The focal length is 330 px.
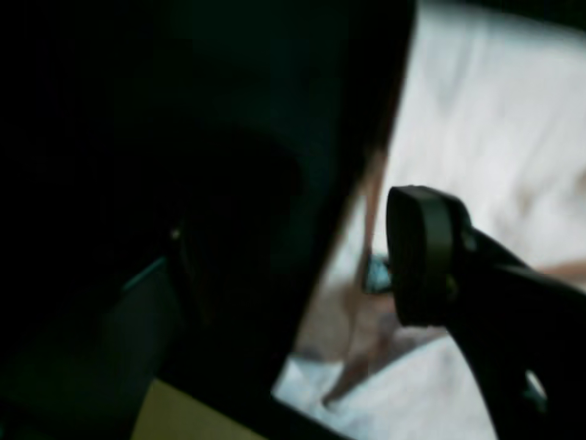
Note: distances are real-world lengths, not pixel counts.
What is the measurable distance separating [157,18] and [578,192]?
0.202 m

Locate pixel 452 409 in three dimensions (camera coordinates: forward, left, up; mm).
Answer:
(146, -73, -87)

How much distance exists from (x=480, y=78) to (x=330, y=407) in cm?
16.6

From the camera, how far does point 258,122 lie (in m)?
0.164

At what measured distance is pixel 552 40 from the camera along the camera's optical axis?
0.120 meters

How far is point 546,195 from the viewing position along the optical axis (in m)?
0.128

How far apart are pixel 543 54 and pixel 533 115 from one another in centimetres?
2.3

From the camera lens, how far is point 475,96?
129 millimetres

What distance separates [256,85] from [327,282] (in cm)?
10.0

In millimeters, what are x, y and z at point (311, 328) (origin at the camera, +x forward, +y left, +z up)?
(166, -10, -54)

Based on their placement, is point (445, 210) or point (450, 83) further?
point (450, 83)

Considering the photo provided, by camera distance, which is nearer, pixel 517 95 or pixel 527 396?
pixel 527 396

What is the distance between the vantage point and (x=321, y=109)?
15.4 cm

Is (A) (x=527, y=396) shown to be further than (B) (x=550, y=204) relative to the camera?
No

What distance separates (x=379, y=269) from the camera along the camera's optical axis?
0.493 feet

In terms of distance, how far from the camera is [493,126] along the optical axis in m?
0.129

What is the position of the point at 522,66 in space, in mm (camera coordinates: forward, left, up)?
(124, -90, 60)

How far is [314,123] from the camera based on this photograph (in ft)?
0.512

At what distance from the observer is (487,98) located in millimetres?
128

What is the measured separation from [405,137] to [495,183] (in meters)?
0.042

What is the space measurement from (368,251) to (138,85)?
14.5 centimetres
